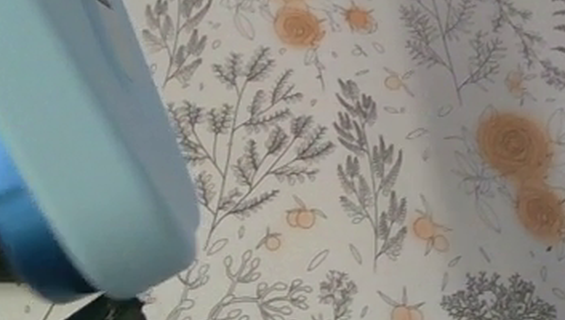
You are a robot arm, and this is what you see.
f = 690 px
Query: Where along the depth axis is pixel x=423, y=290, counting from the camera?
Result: 0.336 m
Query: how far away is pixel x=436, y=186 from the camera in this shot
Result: 0.362 m
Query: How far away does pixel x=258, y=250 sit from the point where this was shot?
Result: 0.338 m
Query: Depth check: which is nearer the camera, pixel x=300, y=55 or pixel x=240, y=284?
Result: pixel x=240, y=284
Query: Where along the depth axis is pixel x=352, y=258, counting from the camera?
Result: 0.340 m
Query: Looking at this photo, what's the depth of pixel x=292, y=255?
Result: 0.338 m
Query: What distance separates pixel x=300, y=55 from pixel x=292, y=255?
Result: 0.118 m
